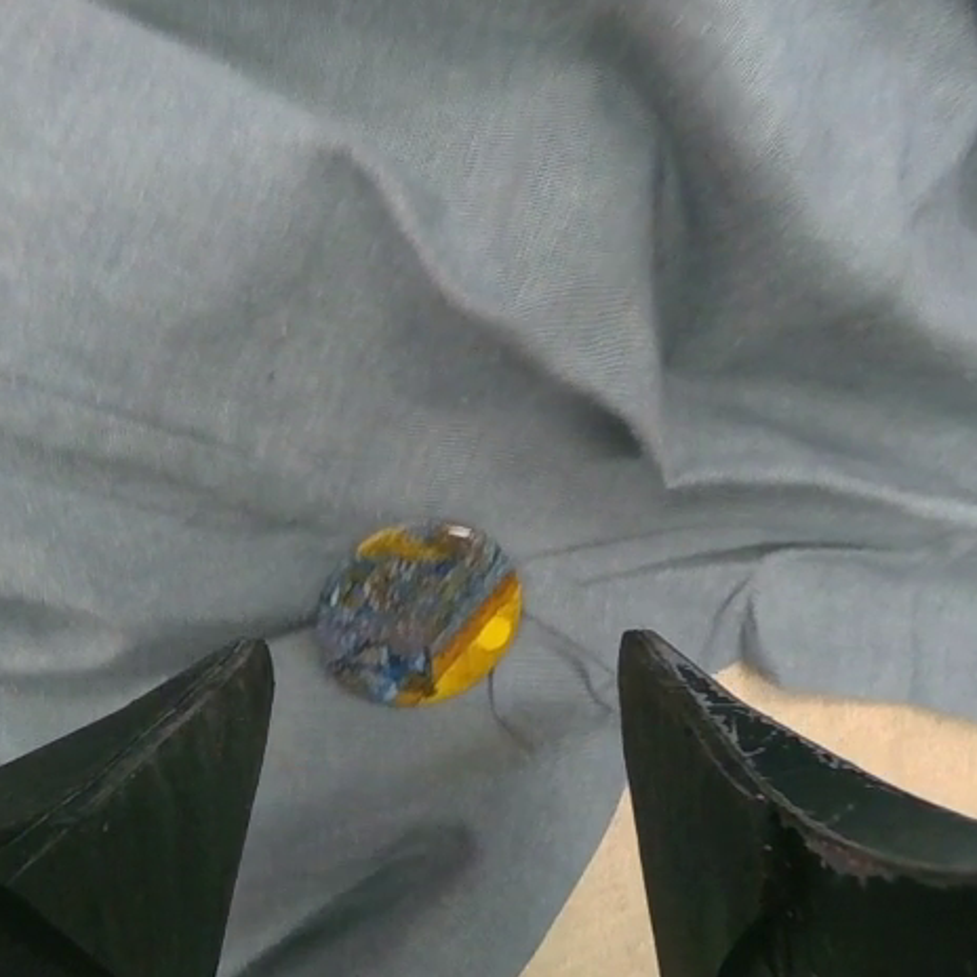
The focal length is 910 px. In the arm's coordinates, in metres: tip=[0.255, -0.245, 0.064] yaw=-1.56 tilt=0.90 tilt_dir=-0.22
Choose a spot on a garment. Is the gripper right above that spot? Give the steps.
Garment: pixel (818, 297)
Going straight down, the gripper lands at: (400, 625)
Offset right in the picture ≈ 0.059 m
Offset up in the picture ≈ 0.059 m
Picture right, in the arm's axes = (cos(yaw), sin(yaw)) = (cos(-1.56), sin(-1.56)) = (0.011, -1.000)
Picture up, in the arm's axes = (-sin(yaw), cos(yaw)) = (1.000, 0.011)
Move = offset right * picture right + offset up * picture up = 0.059 * (0.011, -1.000) + 0.059 * (1.000, 0.011) = (0.060, -0.058) m
Target = tip + move = (0.255, -0.245) + (0.060, -0.058) = (0.315, -0.303) m
Distance to move = sqrt(0.060^2 + (-0.058)^2) = 0.083 m
Lined up (within 0.02 m)? 0.083 >= 0.02, so no
